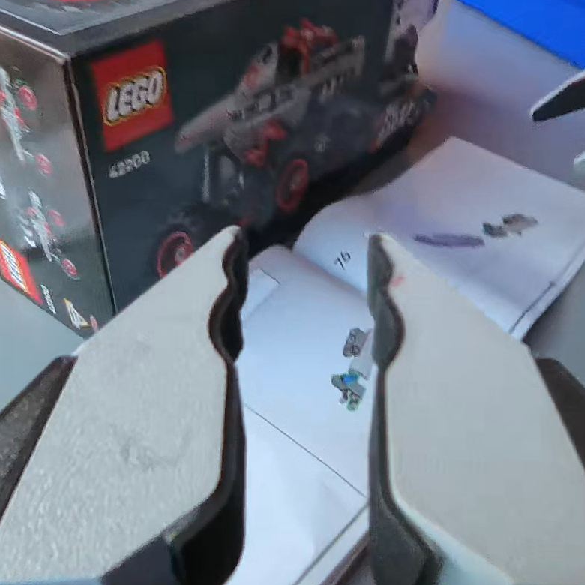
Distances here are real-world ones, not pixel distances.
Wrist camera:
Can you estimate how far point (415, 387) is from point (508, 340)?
2.0 centimeters
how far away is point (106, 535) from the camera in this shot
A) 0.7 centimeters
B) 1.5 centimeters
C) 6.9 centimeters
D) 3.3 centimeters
C
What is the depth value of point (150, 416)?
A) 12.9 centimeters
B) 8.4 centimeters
B
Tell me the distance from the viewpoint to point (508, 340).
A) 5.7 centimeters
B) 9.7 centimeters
B
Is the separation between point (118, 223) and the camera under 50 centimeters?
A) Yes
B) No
A
